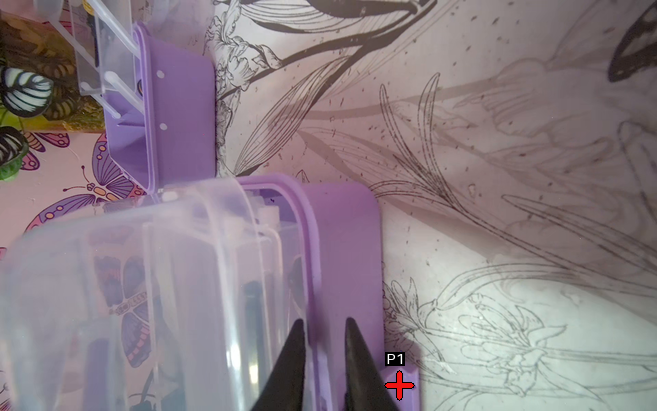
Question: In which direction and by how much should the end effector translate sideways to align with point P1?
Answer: Right: 45 mm.

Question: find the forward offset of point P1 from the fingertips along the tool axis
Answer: About 15 mm.

